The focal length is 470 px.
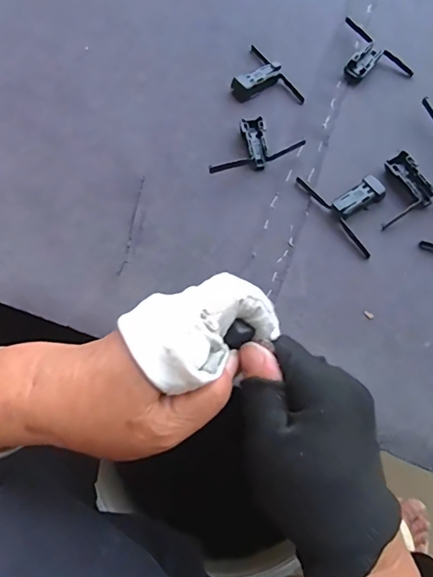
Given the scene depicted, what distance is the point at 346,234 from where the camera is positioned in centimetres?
36.0

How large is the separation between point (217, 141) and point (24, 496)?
0.293 metres

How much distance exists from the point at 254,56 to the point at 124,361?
13.82 inches

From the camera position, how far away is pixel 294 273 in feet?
1.148

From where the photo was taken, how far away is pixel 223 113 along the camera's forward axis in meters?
0.414

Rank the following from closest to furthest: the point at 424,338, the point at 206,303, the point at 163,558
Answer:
the point at 206,303, the point at 424,338, the point at 163,558

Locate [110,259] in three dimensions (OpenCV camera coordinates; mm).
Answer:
(-80, -23, 357)

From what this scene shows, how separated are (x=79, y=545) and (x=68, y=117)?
1.091 ft

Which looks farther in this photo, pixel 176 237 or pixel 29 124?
pixel 29 124

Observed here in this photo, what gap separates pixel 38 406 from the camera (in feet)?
0.772

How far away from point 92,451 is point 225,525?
387 millimetres

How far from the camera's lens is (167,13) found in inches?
18.68

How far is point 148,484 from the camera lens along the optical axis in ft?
1.892

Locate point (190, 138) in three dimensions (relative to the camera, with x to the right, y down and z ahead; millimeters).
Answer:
(-23, -132, 403)

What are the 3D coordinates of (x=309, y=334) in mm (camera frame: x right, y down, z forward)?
(65, 32, 331)

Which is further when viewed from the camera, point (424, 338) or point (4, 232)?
point (4, 232)

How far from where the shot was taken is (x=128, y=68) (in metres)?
0.437

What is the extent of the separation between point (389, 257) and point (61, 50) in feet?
1.212

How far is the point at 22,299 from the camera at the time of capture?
34.8cm

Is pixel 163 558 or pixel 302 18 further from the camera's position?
pixel 302 18

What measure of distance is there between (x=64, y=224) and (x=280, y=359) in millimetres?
215

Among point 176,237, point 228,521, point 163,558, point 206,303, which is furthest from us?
point 228,521

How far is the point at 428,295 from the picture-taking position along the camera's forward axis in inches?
13.41
